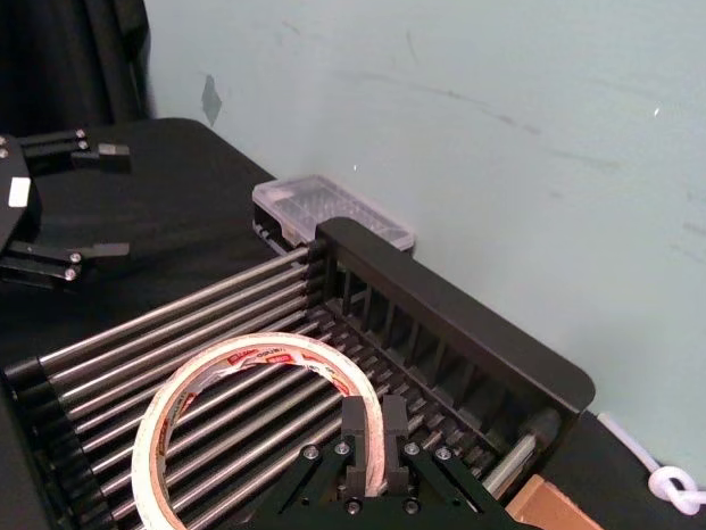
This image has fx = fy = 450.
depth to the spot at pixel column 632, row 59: 24.3 centimeters
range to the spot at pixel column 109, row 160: 29.0 centimeters
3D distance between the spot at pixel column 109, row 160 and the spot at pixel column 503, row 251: 28.8 centimeters
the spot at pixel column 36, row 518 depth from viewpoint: 16.3 centimeters
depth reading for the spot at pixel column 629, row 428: 31.0 centimeters
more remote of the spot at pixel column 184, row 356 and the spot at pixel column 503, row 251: the spot at pixel column 503, row 251
